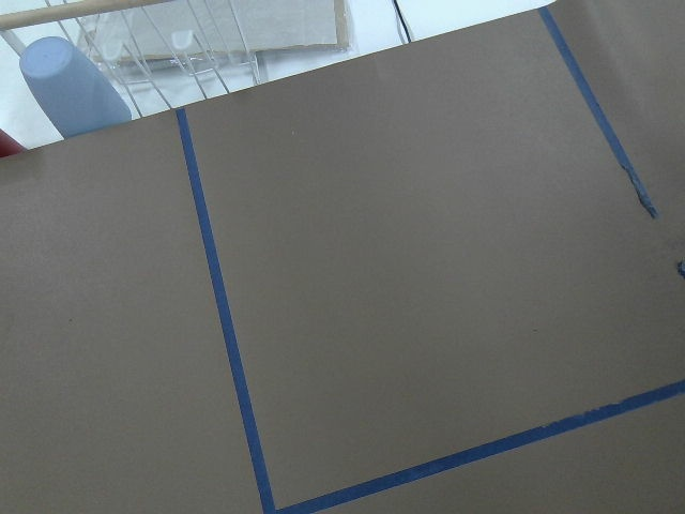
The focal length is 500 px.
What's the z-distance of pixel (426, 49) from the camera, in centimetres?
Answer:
52.5 centimetres
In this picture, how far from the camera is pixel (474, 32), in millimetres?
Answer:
529 millimetres
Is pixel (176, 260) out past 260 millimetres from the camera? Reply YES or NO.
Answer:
YES
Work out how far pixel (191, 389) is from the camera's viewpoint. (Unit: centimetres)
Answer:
43.2 centimetres
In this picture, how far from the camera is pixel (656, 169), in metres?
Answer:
0.473 metres
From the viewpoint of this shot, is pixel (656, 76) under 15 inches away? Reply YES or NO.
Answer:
NO
